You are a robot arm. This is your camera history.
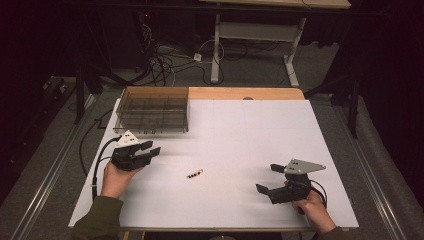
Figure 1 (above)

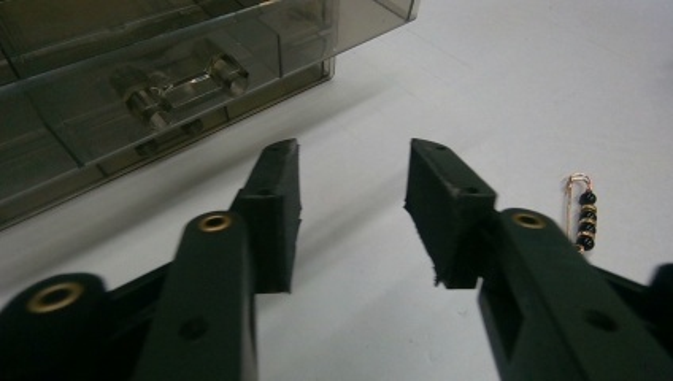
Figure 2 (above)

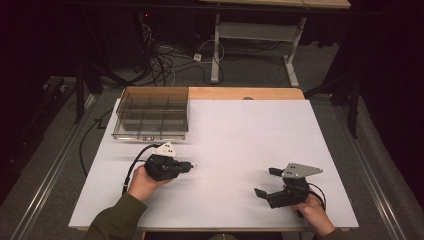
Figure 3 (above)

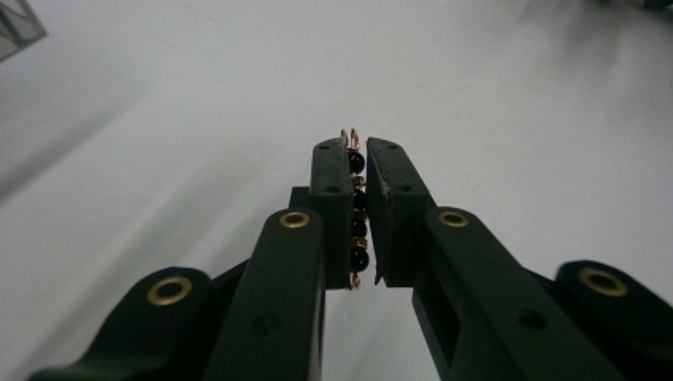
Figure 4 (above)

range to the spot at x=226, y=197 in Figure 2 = 18.0 centimeters
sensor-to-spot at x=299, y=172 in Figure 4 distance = 15.7 centimeters
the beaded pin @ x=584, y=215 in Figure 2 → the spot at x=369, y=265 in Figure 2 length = 11.9 centimeters
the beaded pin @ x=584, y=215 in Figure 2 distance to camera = 18.0 centimeters
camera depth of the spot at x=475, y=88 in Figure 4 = 20.1 centimeters
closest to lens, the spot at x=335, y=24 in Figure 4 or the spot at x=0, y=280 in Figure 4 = the spot at x=0, y=280 in Figure 4
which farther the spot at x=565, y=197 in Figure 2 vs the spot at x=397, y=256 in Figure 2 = the spot at x=565, y=197 in Figure 2
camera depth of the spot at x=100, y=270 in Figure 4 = 12.4 centimeters
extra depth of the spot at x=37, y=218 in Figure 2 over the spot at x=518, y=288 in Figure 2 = 10.0 centimeters
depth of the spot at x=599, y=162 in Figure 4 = 18.9 centimeters
